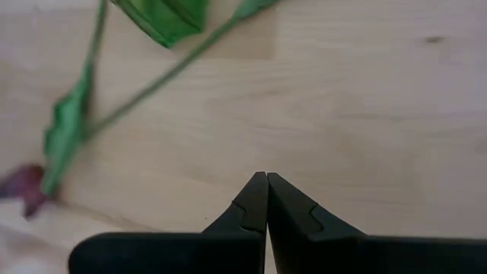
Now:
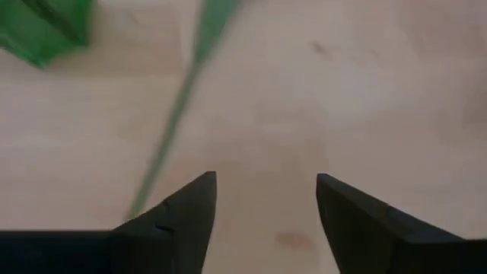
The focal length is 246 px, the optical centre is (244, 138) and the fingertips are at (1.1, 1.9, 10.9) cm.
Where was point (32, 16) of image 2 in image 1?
[166, 10]
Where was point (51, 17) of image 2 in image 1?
[178, 11]
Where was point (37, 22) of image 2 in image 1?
[169, 14]
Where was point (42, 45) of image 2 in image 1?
[171, 31]
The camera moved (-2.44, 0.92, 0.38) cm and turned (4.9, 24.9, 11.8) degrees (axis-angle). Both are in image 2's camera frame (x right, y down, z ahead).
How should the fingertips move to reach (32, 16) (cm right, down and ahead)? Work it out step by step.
Match in image 1: (166, 10)
Lens distortion: small
With the camera's turn undone = (166, 10) rotated by (-4.9, -24.9, -11.8) degrees = (-6, 37)
Parallax in x = -6 - 32 = -38 px
Pixels from centre = -6 - 244 = -250 px
Depth = (focal length * move right - pixels from centre * move ahead) / parallax = (246 * (-2.44) - (-250) * 0.38) / (-38) = (-600.24 - (-95)) / (-38) = -505.24 / (-38) = 13.3 cm
Right of the camera: about -11.6 cm
Down from the camera: about -6.7 cm
Offset = (right, down, depth) - fingertips = (-11.6, -6.7, 13.3) - (1.1, 1.9, 10.9) = (-12.7, -8.6, 2.4) cm
Between the fingers? no
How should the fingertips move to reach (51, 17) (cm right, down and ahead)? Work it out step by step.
Match in image 1: (178, 11)
Lens distortion: small
With the camera's turn undone = (178, 11) rotated by (-4.9, -24.9, -11.8) degrees = (13, 38)
Parallax in x = 13 - 51 = -38 px
Pixels from centre = 13 - 244 = -231 px
Depth = (focal length * move right - pixels from centre * move ahead) / parallax = (246 * (-2.44) - (-231) * 0.38) / (-38) = (-600.24 - (-87.78)) / (-38) = -512.46 / (-38) = 13.5 cm
Right of the camera: about -10.8 cm
Down from the camera: about -6.7 cm
Offset = (right, down, depth) - fingertips = (-10.8, -6.7, 13.5) - (1.1, 1.9, 10.9) = (-11.9, -8.6, 2.6) cm
Between the fingers? no
